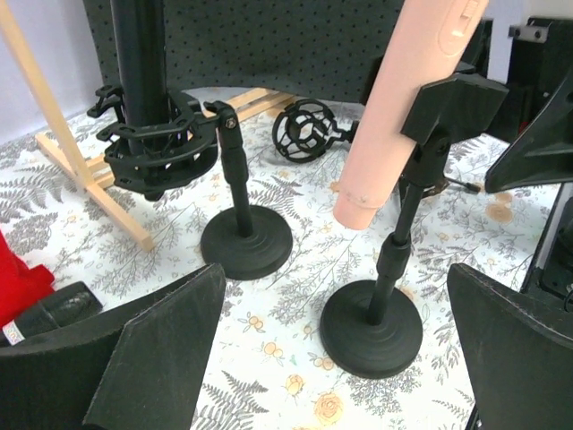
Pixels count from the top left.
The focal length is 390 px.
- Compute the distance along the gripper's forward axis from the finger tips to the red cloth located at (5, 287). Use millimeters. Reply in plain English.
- I'd say 101 mm.
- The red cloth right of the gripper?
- no
